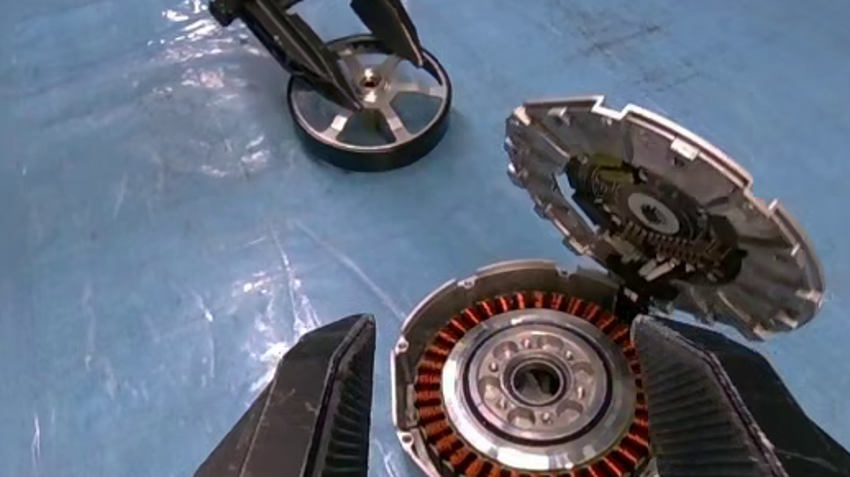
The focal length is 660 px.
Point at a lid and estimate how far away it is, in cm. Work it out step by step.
Location: (640, 197)
Endpoints: (519, 107), (808, 320)
Size in the image = sqrt((808 - 519)**2 + (320 - 107)**2) = 359 px
Real size ~ 8.7 cm
Depth = focal length * real size / size in the image = 660 * 8.7 / 359 = 16.0 cm
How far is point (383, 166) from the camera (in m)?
0.317
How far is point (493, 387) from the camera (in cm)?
20.0
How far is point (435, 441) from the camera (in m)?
0.191
